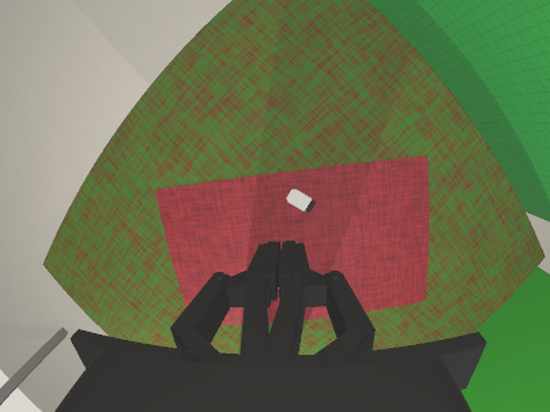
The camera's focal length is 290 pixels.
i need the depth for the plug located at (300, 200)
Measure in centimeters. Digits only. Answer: 43.8
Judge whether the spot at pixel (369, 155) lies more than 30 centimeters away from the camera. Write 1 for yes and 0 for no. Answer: 1
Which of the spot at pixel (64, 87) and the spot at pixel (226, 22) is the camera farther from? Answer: spot at pixel (64, 87)
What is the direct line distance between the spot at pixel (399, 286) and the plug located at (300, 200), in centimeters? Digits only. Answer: 24.2
